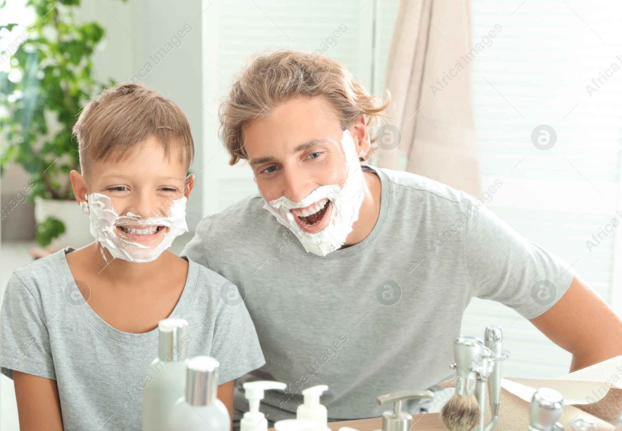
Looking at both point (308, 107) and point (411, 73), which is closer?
point (308, 107)

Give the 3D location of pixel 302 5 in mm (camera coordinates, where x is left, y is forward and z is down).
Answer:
(26, 1630, -633)

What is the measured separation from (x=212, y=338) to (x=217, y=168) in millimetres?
898

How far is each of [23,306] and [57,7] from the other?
5.61 feet

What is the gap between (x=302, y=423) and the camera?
55cm

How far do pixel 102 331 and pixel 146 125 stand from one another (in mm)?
300

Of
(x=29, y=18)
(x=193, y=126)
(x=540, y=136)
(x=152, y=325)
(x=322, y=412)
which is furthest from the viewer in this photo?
(x=29, y=18)

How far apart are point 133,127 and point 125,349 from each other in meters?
0.31

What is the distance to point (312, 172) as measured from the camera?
83cm

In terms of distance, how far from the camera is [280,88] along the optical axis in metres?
0.82

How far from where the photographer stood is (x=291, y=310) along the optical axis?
0.89 m

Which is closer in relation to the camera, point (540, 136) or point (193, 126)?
point (540, 136)

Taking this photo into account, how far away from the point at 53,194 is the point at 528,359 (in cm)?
190

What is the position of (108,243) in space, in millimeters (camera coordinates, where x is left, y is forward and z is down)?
(286, 765, 39)

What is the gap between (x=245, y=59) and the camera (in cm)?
105

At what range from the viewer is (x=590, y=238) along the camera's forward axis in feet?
4.71

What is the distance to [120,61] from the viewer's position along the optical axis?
2193mm

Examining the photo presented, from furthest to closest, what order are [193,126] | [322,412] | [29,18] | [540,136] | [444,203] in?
[29,18], [193,126], [540,136], [444,203], [322,412]

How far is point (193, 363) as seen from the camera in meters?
0.46

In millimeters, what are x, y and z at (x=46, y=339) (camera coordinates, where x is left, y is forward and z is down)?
(367, 751, 172)

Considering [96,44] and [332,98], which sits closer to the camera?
[332,98]

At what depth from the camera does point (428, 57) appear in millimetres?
1437

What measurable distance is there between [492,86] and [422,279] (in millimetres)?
796
